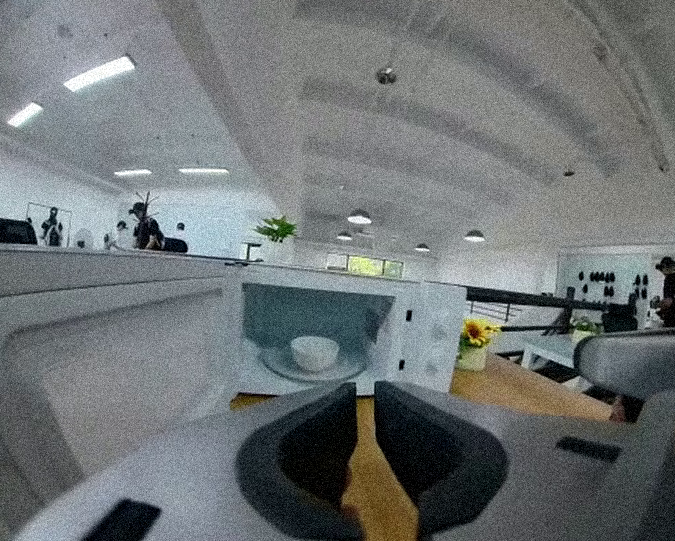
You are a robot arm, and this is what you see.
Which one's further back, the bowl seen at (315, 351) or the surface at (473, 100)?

The surface at (473, 100).

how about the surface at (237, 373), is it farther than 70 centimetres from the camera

No.

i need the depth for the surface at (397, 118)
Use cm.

302 centimetres.

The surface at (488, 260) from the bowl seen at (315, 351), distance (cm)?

633 centimetres.

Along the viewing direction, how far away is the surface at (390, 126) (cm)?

332 centimetres.

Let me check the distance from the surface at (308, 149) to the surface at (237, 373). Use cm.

491 centimetres.

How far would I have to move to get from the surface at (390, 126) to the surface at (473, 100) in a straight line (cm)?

148 centimetres.

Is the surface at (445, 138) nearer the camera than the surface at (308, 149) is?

Yes.

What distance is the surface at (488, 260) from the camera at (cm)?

503 centimetres.

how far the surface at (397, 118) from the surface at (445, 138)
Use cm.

104 centimetres.

